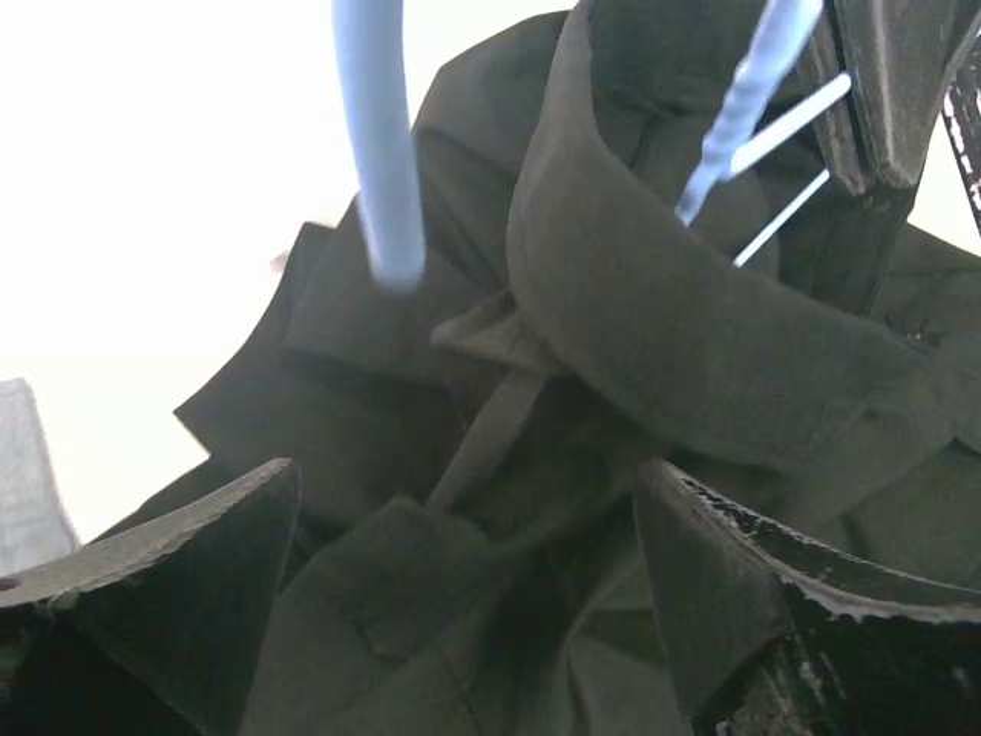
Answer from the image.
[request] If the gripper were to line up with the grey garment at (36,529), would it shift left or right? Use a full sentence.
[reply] Aligning the TCP with the grey garment at (36,529) requires a shift to the left.
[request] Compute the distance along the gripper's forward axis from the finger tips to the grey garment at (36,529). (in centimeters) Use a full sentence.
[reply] The fingertips would come level with the grey garment at (36,529) after a forward move of 3.5 cm.
